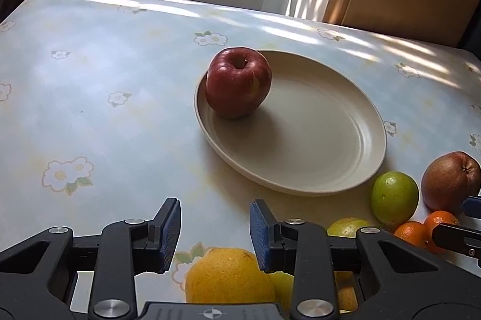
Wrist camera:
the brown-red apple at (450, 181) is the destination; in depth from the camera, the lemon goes farther
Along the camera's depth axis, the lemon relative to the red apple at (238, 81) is closer.
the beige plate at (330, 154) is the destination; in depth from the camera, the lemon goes farther
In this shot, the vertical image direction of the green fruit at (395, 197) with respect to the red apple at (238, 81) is down.
